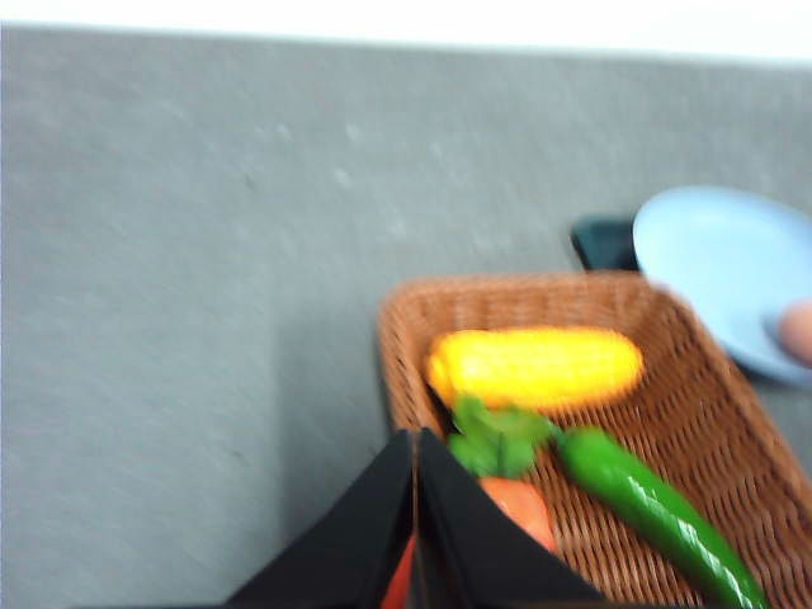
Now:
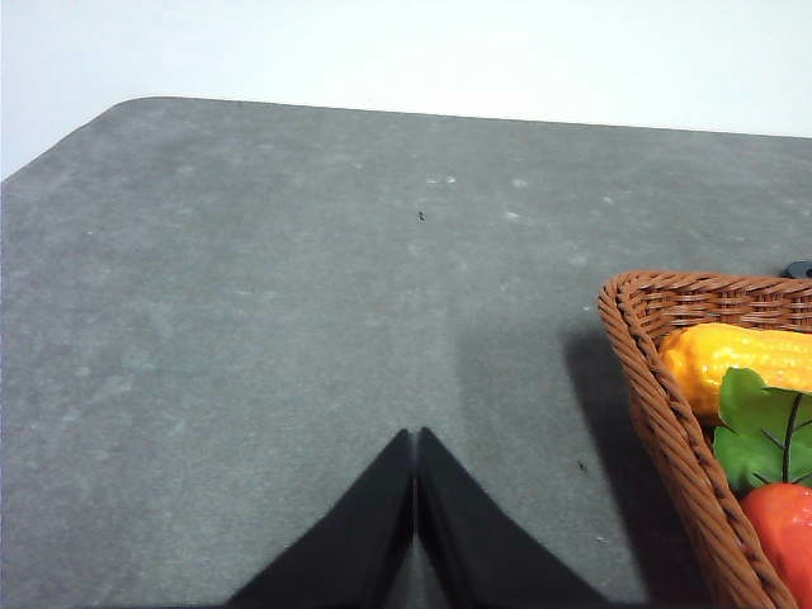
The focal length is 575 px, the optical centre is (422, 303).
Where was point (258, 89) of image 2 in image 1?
[64, 10]
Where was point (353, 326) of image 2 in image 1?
[176, 328]
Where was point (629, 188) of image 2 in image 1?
[458, 131]
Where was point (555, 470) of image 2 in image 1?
[348, 455]
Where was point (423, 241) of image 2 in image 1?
[249, 216]
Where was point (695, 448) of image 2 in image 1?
hidden
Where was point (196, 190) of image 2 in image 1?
[1, 166]
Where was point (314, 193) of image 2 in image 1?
[133, 159]
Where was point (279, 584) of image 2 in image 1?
on the gripper
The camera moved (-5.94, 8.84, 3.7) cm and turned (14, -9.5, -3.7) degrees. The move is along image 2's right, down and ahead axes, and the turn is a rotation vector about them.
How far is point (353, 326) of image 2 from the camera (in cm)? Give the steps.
Match in image 1: (176, 328)
Lens distortion: small
Corrected for the turn = (176, 328) rotated by (-14, 9.5, 3.7) degrees = (270, 455)
Parallax in y = 455 - 326 = 129 px
Pixels from centre = 455 - 303 = 152 px
Depth = (focal length * move down - pixels from centre * move ahead) / parallax = (575 * 8.84 - 152 * 3.7) / 129 = (5083 - 562.4) / 129 = 4520.6 / 129 = 35.0 cm
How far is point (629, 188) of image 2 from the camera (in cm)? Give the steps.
Match in image 1: (458, 131)
Lens distortion: small
Corrected for the turn = (458, 131) rotated by (-14, 9.5, 3.7) degrees = (559, 280)
Parallax in y = 280 - 188 = 92 px
Pixels from centre = 280 - 303 = -23 px
Depth = (focal length * move down - pixels from centre * move ahead) / parallax = (575 * 8.84 - (-23) * 3.7) / 92 = (5083 - (-85.1)) / 92 = 5168.1 / 92 = 56.2 cm
